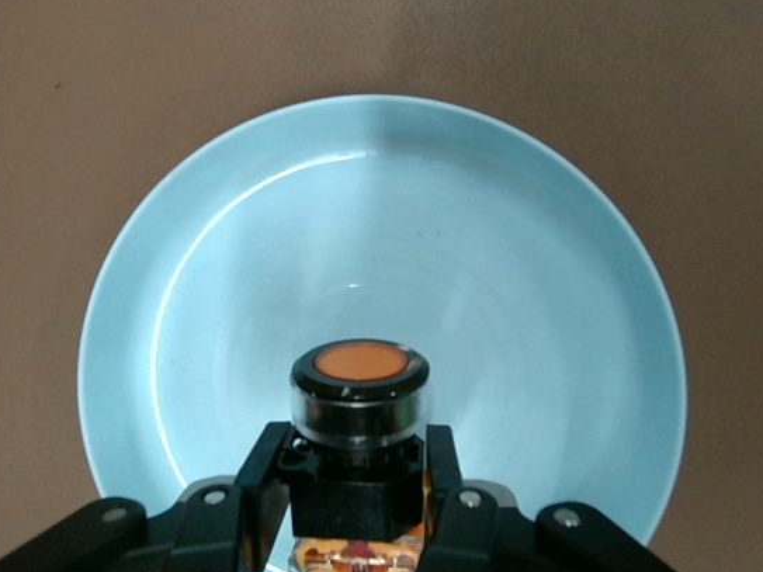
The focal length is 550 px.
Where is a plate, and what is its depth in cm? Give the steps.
Pixel: (416, 222)
Opposite edges: (93, 293), (676, 328)
Apparent size = √((676 - 93)² + (328 - 293)²) = 584 px
Real size ≈ 17.6 cm
Distance = focal length · real size / apparent size = 550 · 17.6 / 584 = 16.6 cm
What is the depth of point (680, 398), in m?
0.159
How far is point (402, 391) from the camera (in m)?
0.131
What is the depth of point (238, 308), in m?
0.177
